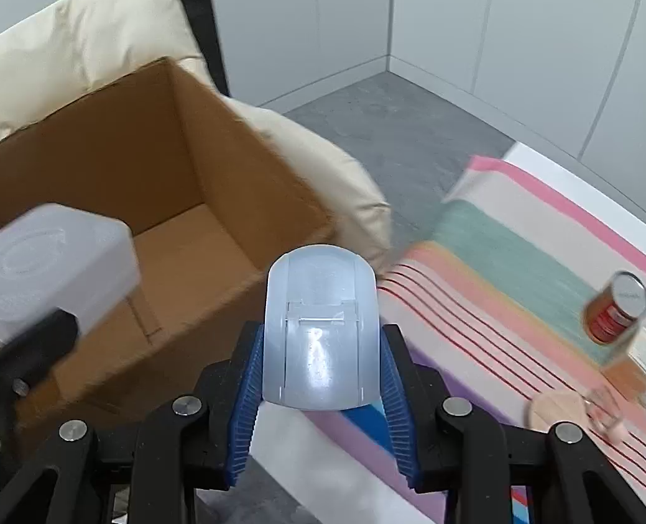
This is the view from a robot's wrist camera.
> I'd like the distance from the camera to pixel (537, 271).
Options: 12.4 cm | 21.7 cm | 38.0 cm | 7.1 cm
38.0 cm
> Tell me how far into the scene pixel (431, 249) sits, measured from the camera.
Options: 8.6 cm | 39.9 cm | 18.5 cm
39.9 cm
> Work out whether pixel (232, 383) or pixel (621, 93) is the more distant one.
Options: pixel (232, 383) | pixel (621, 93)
pixel (621, 93)
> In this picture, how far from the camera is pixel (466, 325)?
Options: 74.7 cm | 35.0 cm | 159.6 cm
35.0 cm
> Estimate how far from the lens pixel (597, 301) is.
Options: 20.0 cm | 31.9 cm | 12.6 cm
31.9 cm
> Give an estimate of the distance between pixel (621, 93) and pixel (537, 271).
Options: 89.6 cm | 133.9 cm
89.6 cm
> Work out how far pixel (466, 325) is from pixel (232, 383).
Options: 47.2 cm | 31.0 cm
31.0 cm
